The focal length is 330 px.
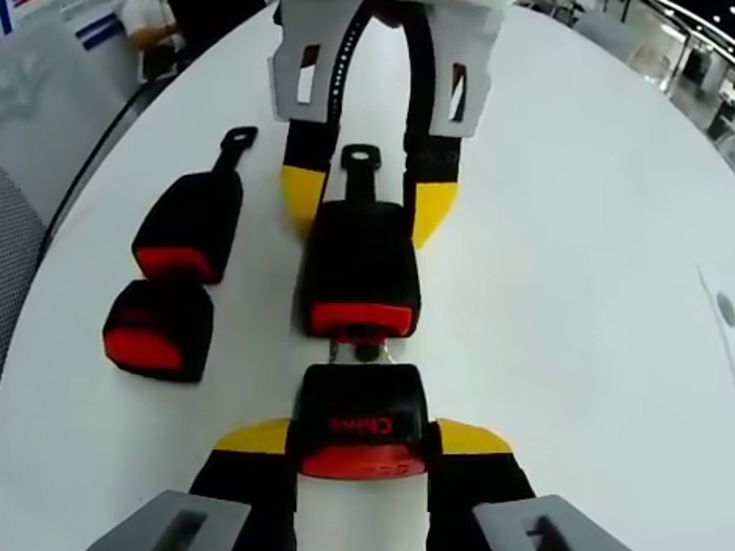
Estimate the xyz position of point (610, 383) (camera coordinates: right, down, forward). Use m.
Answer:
(0.145, 0.065, 0.150)

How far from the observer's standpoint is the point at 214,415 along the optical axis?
0.13 metres

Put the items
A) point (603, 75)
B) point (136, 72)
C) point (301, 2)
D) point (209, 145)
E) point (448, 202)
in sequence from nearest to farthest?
point (301, 2), point (448, 202), point (209, 145), point (603, 75), point (136, 72)

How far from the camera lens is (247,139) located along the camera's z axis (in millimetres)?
240

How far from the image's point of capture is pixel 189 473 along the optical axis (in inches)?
4.57

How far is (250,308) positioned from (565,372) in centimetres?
17.5

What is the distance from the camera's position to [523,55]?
0.46m

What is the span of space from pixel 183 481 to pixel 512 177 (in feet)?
0.96

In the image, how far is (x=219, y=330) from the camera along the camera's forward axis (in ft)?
0.51

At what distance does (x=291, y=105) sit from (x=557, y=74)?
55.1cm

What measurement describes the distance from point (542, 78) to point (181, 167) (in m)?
0.51

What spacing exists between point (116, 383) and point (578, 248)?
304mm

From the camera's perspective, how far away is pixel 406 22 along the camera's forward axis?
112 mm

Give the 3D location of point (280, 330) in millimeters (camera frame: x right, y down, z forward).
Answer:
(-43, 27, 160)

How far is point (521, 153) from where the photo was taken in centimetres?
26.1

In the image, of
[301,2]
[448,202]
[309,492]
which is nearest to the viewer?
[301,2]

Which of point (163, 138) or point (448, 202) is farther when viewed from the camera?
point (163, 138)

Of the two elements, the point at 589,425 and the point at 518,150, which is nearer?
the point at 589,425

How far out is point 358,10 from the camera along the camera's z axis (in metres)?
0.10

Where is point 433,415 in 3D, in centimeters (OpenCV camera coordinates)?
(3.0, 6.5, 14.1)

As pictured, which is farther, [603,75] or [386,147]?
[603,75]

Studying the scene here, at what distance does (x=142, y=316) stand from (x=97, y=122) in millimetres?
291

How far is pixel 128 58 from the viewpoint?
4.640ft
